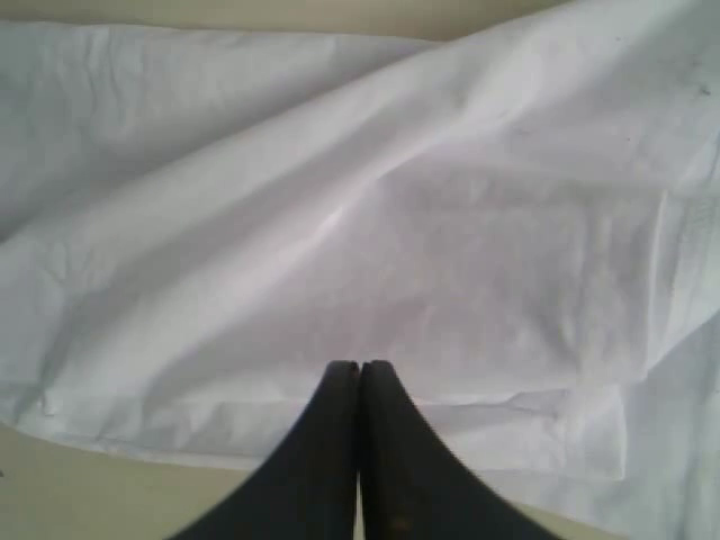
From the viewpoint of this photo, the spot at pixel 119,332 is 26.4 cm away.
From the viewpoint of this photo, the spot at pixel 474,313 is 21.5 cm away.
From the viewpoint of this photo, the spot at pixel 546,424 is 22.2 cm away.
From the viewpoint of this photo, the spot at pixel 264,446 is 25.0 cm away.
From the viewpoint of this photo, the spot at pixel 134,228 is 26.5 cm away.
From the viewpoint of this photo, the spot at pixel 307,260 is 24.1 cm away.
